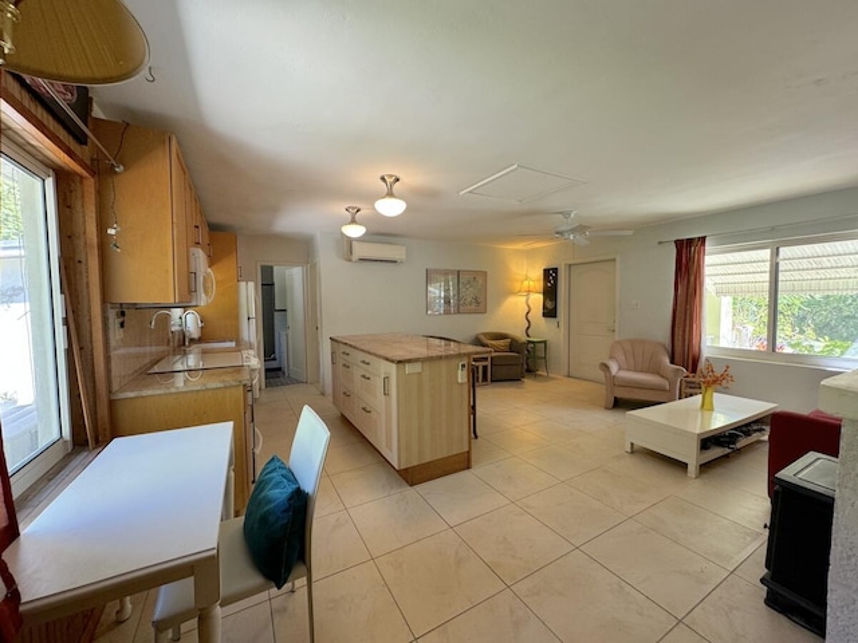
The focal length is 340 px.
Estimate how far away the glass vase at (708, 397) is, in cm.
288.5
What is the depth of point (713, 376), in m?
2.871
